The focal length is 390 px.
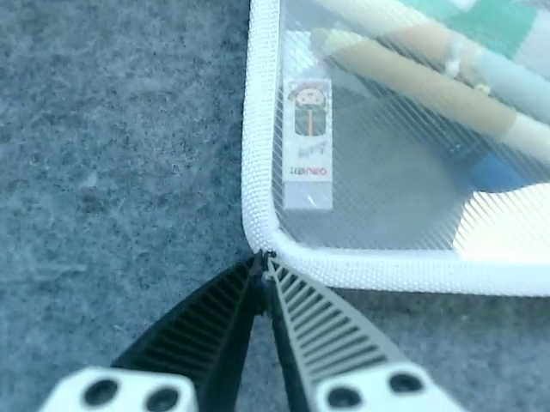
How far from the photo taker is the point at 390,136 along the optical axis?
0.134 metres

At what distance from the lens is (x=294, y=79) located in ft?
0.456

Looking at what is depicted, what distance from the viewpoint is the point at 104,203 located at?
0.476ft

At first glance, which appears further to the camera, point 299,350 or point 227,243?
point 227,243

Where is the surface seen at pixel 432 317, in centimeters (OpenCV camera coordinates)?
(5.4, 3.8, 13.3)

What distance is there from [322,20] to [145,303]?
0.121m

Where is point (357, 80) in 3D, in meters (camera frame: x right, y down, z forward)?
(0.030, -0.045, 0.137)

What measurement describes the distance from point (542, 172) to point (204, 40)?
12.9cm

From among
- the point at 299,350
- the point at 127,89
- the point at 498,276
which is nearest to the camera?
the point at 299,350

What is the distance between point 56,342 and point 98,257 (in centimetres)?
3.4

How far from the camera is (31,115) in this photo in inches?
5.96

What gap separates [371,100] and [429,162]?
29mm

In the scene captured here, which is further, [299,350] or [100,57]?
[100,57]

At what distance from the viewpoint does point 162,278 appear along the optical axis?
5.53 inches

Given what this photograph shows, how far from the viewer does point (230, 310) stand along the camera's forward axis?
0.348ft

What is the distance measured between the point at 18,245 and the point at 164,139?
6.7cm

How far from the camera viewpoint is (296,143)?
136mm

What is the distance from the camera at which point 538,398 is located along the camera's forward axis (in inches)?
5.06

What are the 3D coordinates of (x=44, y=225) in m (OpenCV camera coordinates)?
(-0.086, 0.007, 0.146)

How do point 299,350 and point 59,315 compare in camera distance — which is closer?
point 299,350

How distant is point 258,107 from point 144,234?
0.203ft

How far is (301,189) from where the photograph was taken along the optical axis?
135 millimetres

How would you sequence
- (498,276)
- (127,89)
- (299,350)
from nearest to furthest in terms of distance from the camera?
1. (299,350)
2. (498,276)
3. (127,89)
